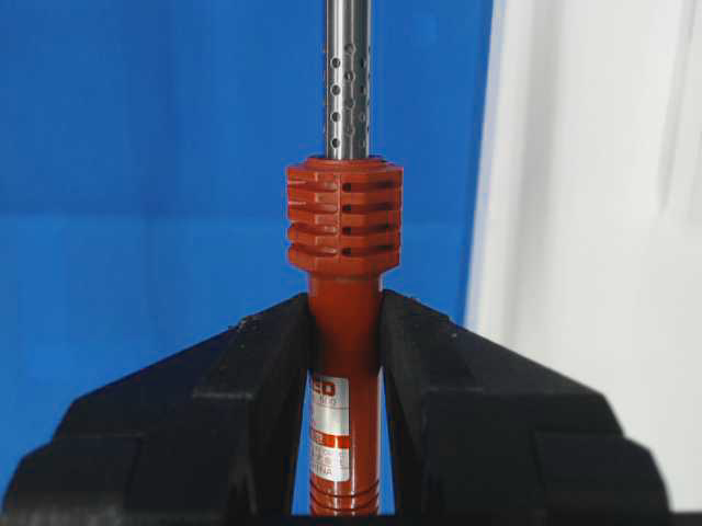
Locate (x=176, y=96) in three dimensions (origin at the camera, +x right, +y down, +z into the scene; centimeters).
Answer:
(-6.7, -6.9, 27.9)

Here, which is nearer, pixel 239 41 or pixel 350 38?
pixel 350 38

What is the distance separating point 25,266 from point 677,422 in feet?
0.981

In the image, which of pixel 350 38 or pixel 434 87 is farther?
pixel 434 87

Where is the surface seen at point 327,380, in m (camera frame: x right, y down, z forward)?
(-0.004, 0.023, 0.154)

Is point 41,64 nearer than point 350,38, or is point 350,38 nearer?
point 350,38

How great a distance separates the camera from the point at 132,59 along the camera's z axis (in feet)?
0.900

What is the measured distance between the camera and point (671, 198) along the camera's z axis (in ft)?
1.022

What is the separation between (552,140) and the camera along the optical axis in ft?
0.986

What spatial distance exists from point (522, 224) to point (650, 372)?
9.6 centimetres

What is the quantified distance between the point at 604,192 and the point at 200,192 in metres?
0.172

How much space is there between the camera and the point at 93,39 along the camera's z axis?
0.271 metres

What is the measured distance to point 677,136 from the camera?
1.004ft

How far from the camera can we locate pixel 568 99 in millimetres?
298

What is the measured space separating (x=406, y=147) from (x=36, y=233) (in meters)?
0.153

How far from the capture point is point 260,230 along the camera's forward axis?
29.6cm

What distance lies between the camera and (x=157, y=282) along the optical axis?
296 millimetres

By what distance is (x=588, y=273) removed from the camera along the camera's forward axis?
1.032 ft

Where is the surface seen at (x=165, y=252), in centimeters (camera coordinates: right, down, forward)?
(-7.5, -0.9, 29.4)

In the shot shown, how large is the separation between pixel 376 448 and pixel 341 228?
5.0cm

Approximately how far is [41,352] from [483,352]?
0.244 meters
